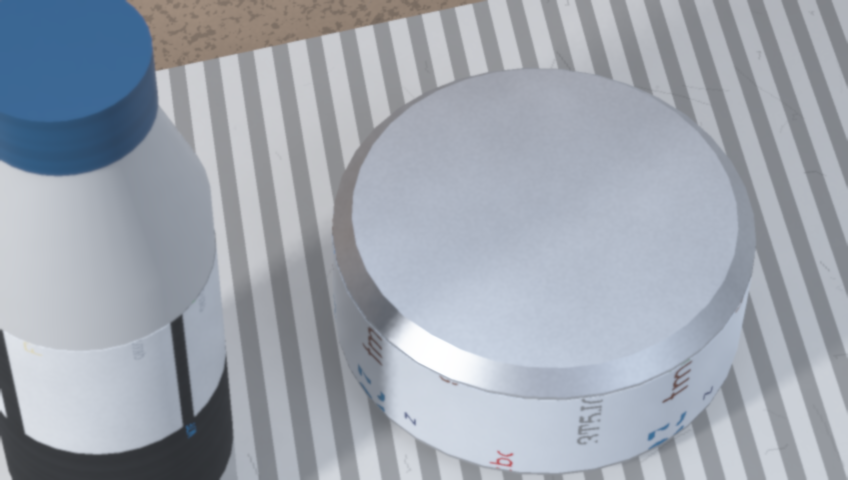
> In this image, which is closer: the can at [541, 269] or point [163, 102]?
the can at [541, 269]
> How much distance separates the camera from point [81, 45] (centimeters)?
37.0 cm
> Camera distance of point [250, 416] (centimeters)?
47.6 cm
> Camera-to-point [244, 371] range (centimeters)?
48.3 cm
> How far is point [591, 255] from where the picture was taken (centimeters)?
45.9 cm
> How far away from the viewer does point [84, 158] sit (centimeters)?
36.8 cm
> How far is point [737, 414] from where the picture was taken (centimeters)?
47.8 cm
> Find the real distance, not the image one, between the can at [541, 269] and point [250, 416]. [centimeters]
6.9 cm
